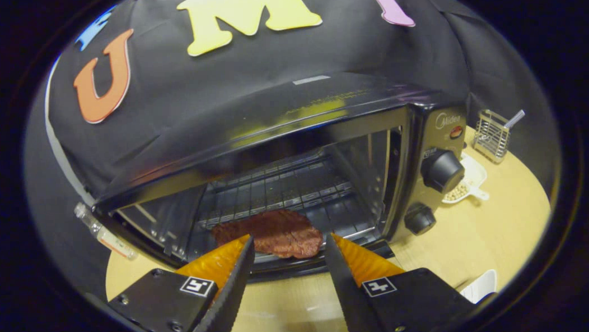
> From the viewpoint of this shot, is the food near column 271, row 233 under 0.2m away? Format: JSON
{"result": true}
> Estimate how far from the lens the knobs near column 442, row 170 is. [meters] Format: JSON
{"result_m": 0.09}
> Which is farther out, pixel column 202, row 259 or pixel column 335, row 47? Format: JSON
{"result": "pixel column 335, row 47"}
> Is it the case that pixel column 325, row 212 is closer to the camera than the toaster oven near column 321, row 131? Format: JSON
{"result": false}
